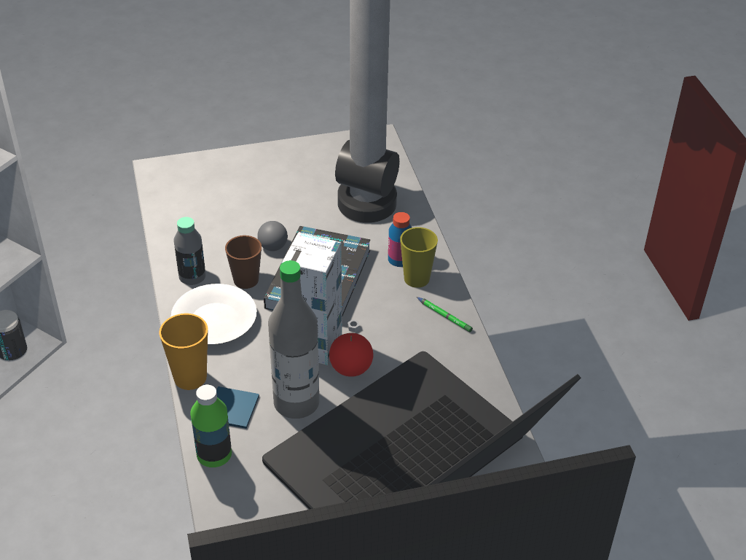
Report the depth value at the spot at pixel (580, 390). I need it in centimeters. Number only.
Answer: 309
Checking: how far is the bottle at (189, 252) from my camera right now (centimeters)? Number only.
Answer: 206
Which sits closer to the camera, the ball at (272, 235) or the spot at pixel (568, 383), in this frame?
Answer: spot at pixel (568, 383)
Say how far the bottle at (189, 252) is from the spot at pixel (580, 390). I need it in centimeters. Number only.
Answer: 140
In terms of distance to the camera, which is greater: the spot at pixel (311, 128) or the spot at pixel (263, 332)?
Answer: spot at pixel (311, 128)
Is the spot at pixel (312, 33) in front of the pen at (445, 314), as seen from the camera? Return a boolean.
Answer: False
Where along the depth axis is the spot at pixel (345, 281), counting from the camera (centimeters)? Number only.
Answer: 208
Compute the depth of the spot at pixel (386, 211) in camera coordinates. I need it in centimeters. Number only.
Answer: 224
